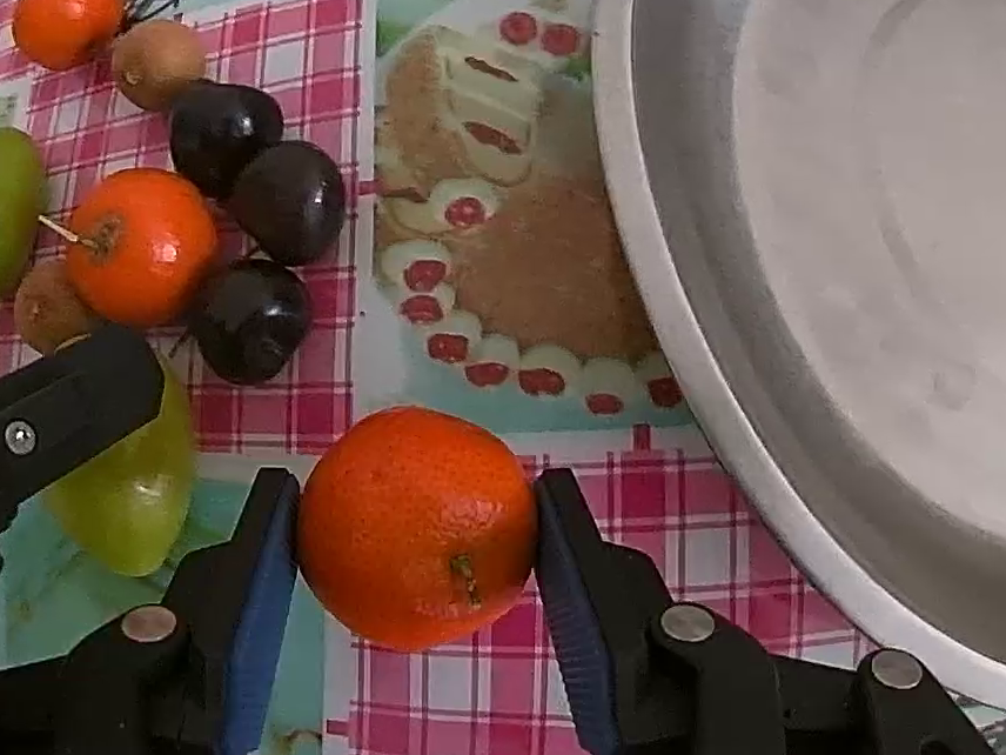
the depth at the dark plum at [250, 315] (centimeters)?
14.8 centimeters
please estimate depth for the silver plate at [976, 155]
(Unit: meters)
0.126 meters
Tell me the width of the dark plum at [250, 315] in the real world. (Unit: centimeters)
2.4 centimeters
